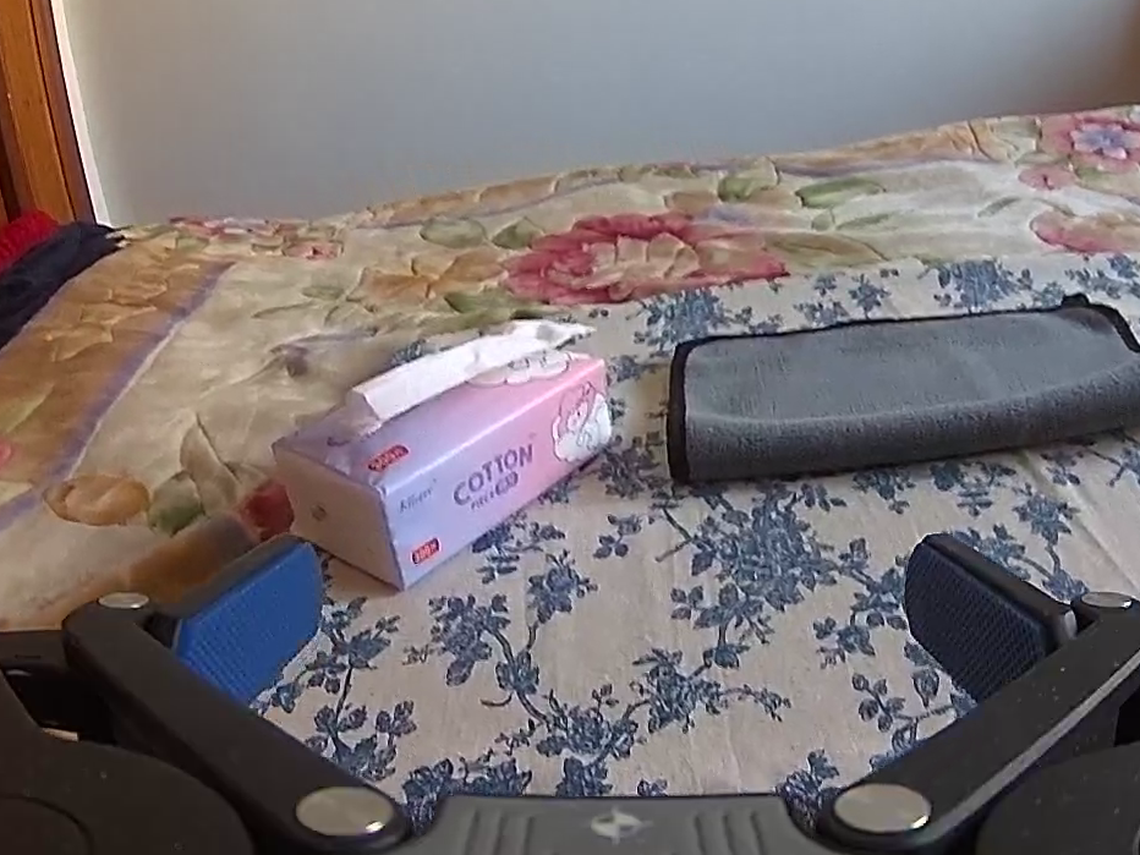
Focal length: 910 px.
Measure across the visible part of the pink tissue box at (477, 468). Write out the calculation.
Real span ≈ 17.4 cm
Edge pixels: (293, 523), (610, 429)
Apparent span = √((610 − 293)² + (523 − 429)²) = 331 px
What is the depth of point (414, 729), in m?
0.31
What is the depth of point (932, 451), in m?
0.44
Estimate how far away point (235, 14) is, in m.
1.73
